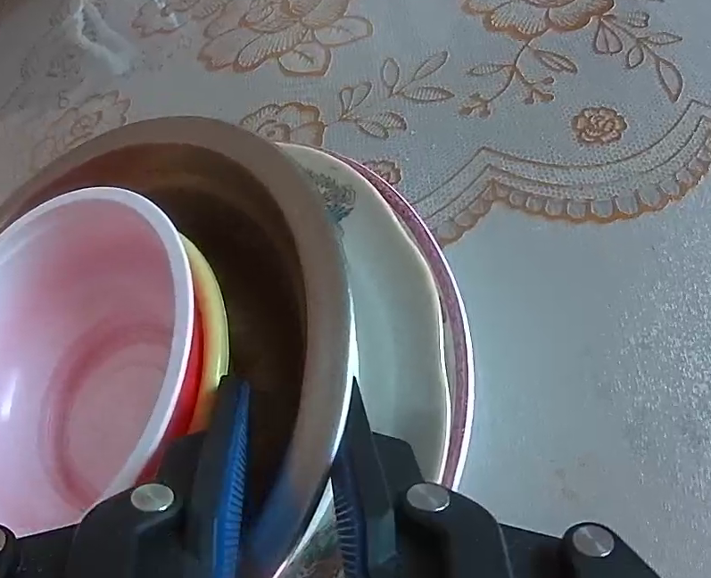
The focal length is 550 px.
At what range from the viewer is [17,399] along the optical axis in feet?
0.533

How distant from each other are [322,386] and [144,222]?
0.229 ft

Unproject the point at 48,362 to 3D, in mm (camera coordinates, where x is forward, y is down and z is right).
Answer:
(172, 28, -108)

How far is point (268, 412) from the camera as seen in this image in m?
0.126

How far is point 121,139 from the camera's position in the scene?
0.168 m

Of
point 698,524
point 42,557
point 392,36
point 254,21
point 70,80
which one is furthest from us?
point 70,80

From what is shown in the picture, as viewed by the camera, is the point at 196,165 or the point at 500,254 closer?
the point at 196,165

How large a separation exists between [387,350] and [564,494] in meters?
0.069

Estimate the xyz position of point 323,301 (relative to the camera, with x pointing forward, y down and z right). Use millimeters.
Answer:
(123, 3, -7)

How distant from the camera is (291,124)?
251mm

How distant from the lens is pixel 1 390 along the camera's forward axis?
160 mm

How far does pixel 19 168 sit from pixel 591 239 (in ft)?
1.191

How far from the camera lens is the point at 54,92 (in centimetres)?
37.1

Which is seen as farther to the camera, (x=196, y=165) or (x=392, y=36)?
(x=392, y=36)

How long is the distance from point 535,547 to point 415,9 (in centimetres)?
26.5

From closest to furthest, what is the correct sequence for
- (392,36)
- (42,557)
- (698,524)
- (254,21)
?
(42,557)
(698,524)
(392,36)
(254,21)

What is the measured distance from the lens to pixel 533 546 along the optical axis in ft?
0.251

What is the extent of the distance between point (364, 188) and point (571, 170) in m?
0.084

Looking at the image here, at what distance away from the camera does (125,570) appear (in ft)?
0.202

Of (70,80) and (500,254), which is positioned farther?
(70,80)

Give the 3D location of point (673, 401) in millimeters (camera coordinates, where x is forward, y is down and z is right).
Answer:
(143, 35, 96)

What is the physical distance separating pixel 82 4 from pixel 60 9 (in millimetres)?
52

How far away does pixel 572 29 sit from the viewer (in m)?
0.221
